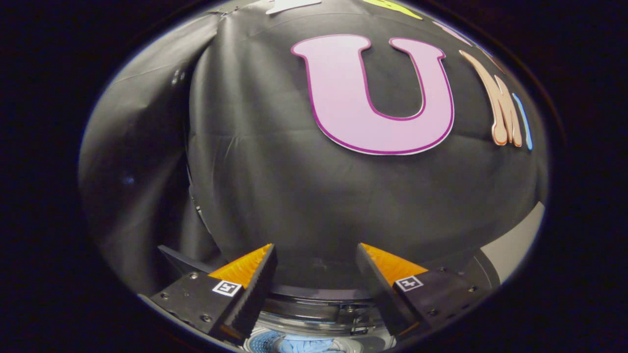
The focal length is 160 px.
Please report the distance between the lens and the black cloth booth wall located at (304,186). Report lengths in mm.
Answer:
263
Need the closer of the surface at (333,248) and the surface at (316,140) to the camera.
Answer:
surface at (316,140)
Depth ordering question: the surface at (240,133) in front of the surface at (275,239) relative to the camera?
Answer:
yes
how far the black cloth booth wall located at (304,186) from the surface at (275,239)
Report lengths in mm.
Answer:
144
